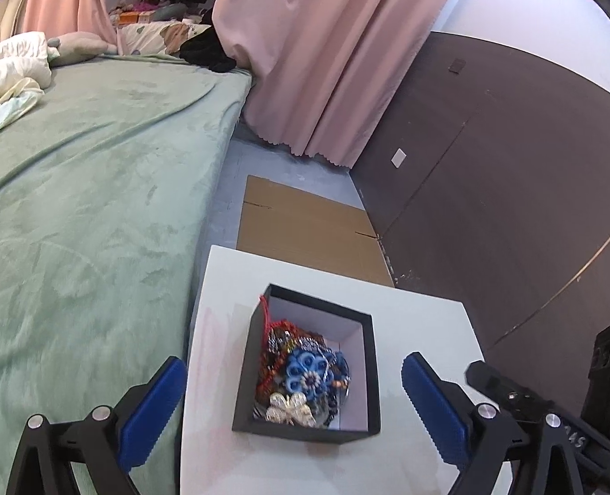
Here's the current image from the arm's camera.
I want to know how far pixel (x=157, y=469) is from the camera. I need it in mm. 125
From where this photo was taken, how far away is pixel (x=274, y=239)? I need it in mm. 1048
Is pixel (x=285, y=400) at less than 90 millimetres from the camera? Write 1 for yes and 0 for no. 0
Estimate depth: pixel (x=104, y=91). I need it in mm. 546
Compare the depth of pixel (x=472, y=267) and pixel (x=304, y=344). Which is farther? pixel (x=472, y=267)
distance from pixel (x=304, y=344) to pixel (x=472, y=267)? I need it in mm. 795
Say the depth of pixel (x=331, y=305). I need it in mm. 239
